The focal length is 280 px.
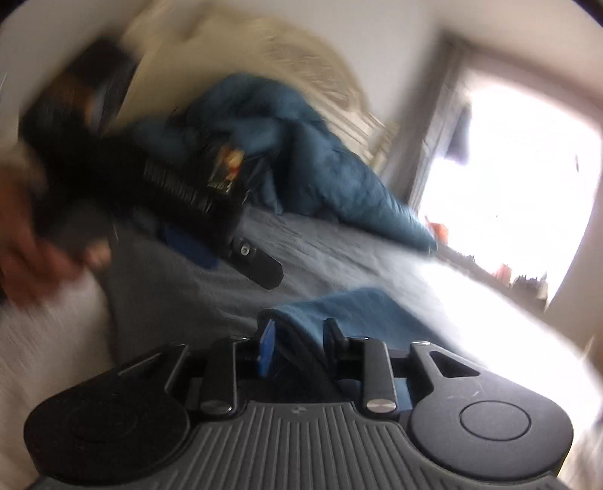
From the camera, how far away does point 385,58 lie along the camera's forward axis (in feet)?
5.08

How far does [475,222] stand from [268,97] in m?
2.58

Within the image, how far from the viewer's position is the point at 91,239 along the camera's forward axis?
0.11 meters

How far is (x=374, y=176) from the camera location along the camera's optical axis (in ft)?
3.88

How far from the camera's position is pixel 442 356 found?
7.6cm

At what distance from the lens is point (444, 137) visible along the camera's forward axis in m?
2.07

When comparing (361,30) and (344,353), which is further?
(361,30)

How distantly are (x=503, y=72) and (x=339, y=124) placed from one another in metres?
1.97

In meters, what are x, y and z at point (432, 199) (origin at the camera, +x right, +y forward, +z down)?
(1.245, 2.414, -0.570)

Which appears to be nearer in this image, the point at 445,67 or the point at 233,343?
the point at 233,343

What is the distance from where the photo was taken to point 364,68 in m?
1.46

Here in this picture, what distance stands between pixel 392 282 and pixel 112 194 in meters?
0.61

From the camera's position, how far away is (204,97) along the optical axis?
830 mm

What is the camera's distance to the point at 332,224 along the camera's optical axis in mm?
1014

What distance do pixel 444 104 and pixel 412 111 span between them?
31.8 cm

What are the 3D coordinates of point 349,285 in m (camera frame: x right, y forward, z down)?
(0.084, 0.481, 0.044)

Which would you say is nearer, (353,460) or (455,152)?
(353,460)

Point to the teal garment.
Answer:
[358,313]
